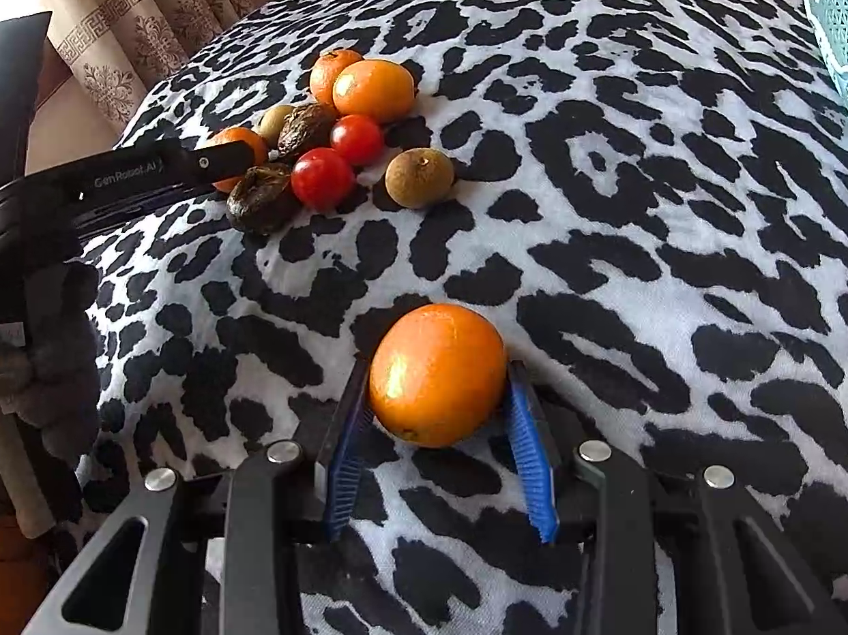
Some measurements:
In terms of the image's left and right, which way does the leopard-print black-and-white cloth at (673, 223) go to reach the orange at (438, 364)? left
Which is it in the photo: is the orange at (438, 364) up or down from the leopard-print black-and-white cloth at (673, 223)? down
width of the orange at (438, 364) less than 3.4 inches? Reply YES or NO. YES
